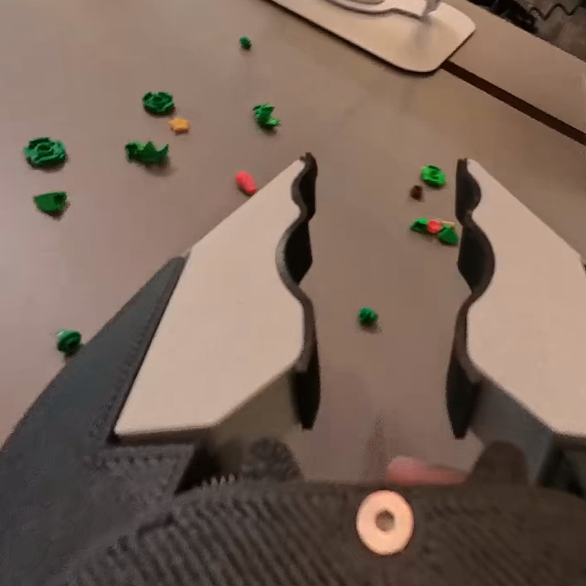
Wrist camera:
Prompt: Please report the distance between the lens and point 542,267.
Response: 8.3 centimetres

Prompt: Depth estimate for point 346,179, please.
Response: 25.6 centimetres

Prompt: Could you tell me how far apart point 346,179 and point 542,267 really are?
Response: 18.4 centimetres

